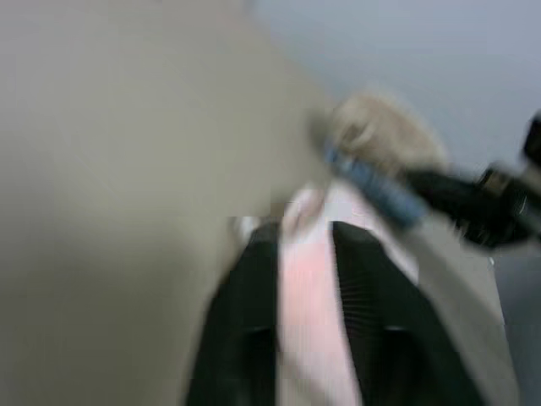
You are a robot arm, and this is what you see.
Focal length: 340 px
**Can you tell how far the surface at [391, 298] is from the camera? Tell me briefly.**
I'd estimate 6.5cm.

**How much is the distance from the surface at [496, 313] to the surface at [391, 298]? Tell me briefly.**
That's roughly 45.6cm.

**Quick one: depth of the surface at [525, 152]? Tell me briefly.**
Maybe 24.3cm.

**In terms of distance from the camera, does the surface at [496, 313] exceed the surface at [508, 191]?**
Yes.

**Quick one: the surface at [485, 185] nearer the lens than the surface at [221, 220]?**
No.

